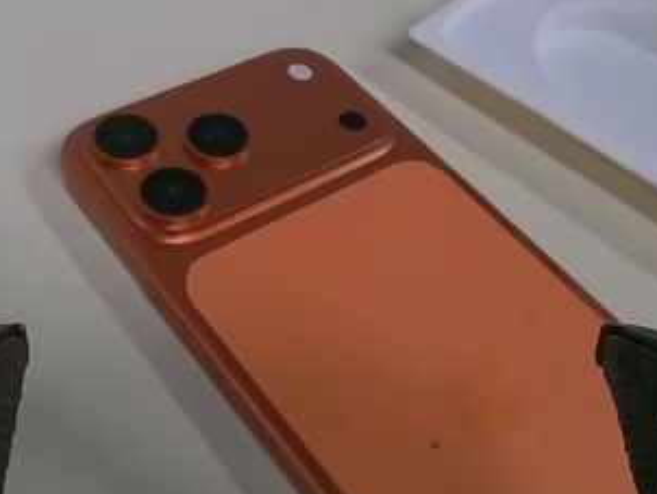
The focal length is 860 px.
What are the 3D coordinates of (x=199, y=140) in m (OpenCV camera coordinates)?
(-0.029, -0.024, 0.189)

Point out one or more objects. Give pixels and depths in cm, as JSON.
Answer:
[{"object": "phone", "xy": [401, 368], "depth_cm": 16.3}]

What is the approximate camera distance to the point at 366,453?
0.150 metres

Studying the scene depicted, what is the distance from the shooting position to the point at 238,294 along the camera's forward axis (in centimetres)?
16.8

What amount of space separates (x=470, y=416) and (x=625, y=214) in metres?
0.084

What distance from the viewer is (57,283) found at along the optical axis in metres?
0.175

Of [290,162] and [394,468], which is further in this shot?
[290,162]

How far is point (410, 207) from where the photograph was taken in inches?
7.59

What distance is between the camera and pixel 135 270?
176 mm

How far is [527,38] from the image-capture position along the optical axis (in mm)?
258

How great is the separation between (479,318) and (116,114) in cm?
9.2

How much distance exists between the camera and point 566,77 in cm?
24.9

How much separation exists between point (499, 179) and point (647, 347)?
0.128 meters

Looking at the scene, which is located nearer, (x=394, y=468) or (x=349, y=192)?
(x=394, y=468)

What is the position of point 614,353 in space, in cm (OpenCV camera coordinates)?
(3.2, 1.2, 10.0)

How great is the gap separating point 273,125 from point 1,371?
0.119 metres

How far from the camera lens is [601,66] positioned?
0.256 meters
